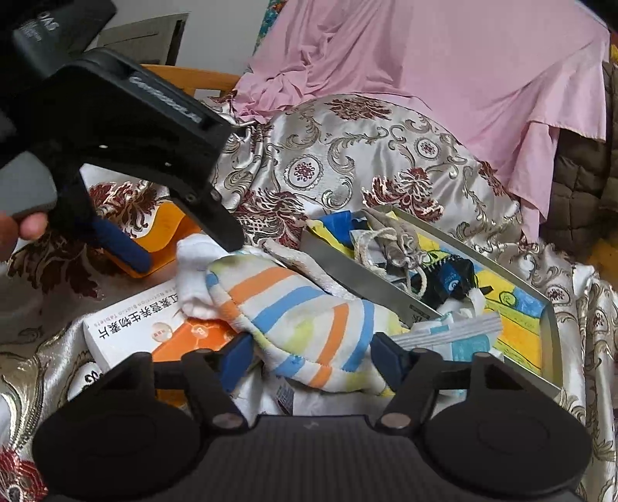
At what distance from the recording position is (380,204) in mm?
537

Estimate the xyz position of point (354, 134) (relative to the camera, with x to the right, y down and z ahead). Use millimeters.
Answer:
(85, -276, 542)

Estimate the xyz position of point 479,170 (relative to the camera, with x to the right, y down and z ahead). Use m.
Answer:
(0.378, -0.222, 0.545)

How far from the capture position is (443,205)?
0.514 meters

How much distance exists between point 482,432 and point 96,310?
0.241 m

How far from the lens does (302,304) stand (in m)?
0.171

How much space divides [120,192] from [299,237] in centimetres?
22.4

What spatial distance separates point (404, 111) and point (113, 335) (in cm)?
74.4

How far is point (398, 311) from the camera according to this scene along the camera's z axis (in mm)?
283

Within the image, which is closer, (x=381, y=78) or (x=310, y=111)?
(x=310, y=111)

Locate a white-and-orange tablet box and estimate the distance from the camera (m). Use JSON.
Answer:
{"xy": [146, 321], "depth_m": 0.148}

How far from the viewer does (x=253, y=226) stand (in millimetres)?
342

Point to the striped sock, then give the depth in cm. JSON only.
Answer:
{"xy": [293, 321], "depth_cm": 15.7}

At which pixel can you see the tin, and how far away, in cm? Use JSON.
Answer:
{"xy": [363, 278], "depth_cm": 29.7}

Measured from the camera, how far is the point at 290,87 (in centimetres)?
77.5

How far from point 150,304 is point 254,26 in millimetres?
1316

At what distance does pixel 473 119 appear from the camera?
2.527 feet

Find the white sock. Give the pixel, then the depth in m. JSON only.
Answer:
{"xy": [193, 267], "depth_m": 0.173}

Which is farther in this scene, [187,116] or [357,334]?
[357,334]

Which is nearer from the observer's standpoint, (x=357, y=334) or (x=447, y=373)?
(x=447, y=373)

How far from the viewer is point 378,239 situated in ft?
1.063
